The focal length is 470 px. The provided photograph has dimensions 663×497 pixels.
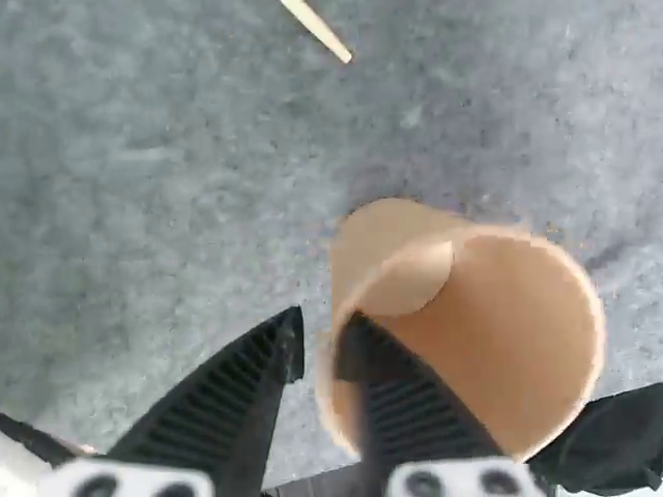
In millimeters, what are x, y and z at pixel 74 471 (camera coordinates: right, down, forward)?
(-43, 35, 74)

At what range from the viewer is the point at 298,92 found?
0.174m

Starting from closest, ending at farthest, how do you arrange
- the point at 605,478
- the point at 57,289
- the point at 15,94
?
the point at 15,94, the point at 57,289, the point at 605,478

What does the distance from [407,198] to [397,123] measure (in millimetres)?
31

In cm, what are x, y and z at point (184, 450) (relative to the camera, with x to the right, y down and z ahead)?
(-2.8, 3.7, 8.5)

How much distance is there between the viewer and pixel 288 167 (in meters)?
0.182

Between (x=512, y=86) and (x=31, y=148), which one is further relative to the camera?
(x=512, y=86)

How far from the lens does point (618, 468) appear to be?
0.687 meters

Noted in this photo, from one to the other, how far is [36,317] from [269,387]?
120 millimetres

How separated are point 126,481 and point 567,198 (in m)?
0.210

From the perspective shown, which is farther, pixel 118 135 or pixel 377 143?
pixel 377 143

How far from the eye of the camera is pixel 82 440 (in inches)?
7.65

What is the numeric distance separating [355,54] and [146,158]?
86 mm

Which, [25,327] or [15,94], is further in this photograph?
[25,327]

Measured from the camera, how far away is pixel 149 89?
0.162 m

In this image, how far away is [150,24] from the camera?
15.5 centimetres

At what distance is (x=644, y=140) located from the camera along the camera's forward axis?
0.220 meters

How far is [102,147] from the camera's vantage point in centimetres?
16.3

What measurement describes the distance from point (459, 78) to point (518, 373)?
0.115 meters

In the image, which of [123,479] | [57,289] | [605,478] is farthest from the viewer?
[605,478]

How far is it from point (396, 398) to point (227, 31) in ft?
0.441

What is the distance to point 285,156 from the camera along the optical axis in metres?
0.180

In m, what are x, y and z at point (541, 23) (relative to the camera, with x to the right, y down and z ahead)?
(0.081, -0.091, 0.190)
